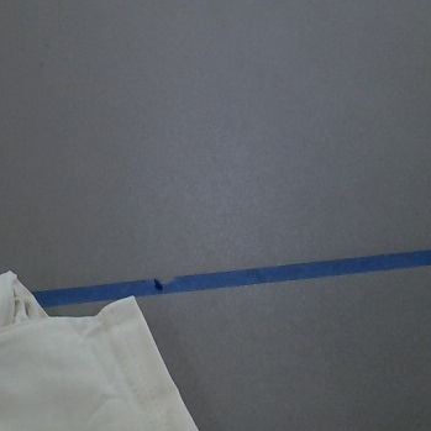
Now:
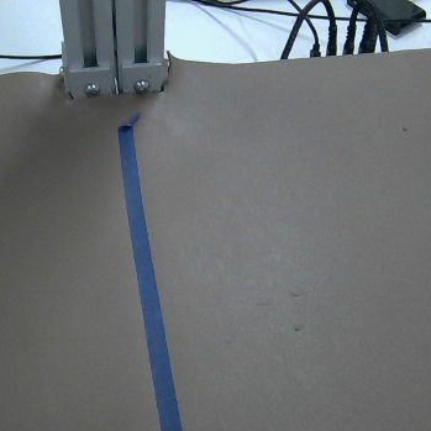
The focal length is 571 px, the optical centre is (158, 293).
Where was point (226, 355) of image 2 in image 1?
out of view
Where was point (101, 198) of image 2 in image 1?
out of view
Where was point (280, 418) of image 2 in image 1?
[11, 112]
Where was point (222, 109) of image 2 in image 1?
out of view
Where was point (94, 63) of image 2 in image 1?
out of view
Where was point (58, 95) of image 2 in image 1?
out of view
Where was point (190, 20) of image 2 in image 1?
out of view
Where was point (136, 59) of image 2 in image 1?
out of view
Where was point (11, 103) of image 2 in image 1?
out of view
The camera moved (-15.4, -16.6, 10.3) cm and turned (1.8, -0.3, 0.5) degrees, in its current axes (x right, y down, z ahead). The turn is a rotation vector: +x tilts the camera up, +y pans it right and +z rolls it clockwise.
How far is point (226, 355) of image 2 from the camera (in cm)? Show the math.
Same point in image 1: out of view, so can't triangulate
Depth ~ 29.1 cm
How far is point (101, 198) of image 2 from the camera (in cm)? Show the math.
Same point in image 1: out of view, so can't triangulate
Depth ~ 34.3 cm
